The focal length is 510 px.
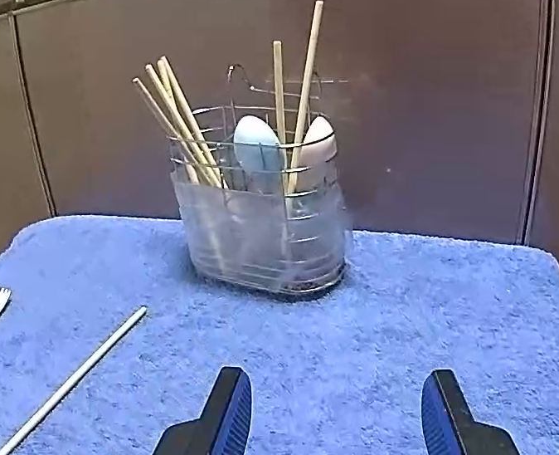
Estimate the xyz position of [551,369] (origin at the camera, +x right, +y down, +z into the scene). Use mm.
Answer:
(187, 98, 308)

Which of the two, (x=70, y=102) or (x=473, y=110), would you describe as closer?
(x=473, y=110)

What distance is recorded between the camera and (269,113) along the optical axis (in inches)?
17.67

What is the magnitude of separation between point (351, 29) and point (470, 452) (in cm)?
40.0

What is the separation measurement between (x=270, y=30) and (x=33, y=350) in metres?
0.34

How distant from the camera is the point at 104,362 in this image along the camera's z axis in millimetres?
365

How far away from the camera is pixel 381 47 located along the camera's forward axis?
418 millimetres

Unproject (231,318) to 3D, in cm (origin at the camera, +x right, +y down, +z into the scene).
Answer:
(-3.9, 7.2, 40.2)

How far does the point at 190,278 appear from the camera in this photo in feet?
1.50

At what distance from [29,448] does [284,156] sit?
10.63 inches

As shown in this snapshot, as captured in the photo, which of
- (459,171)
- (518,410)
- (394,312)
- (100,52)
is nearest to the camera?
(518,410)

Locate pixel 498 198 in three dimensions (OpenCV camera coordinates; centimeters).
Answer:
(20.5, -2.8, 44.8)

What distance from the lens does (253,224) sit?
15.55 inches

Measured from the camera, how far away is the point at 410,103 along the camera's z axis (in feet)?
1.43

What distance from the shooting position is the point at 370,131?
458mm

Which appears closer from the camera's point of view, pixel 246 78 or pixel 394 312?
pixel 394 312

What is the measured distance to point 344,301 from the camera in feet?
1.33

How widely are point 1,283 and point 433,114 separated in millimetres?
458

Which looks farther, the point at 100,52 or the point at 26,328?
the point at 100,52

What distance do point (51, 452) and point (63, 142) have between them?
15.50 inches

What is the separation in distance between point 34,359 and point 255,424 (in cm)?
19.8

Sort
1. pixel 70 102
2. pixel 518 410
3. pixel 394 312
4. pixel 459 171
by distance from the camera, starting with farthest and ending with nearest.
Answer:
pixel 70 102 > pixel 459 171 > pixel 394 312 > pixel 518 410

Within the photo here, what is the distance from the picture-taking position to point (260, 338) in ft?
1.23
